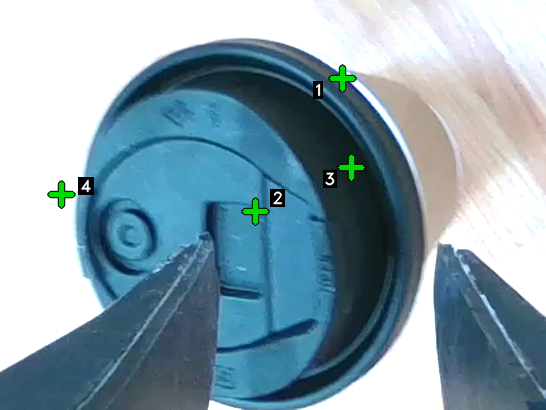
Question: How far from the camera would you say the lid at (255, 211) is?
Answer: 180 millimetres

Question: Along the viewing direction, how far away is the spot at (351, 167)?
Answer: 178 millimetres

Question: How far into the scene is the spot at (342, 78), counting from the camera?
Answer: 184 millimetres

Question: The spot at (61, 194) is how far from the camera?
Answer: 350 millimetres

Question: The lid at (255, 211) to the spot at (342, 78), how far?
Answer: 34 millimetres

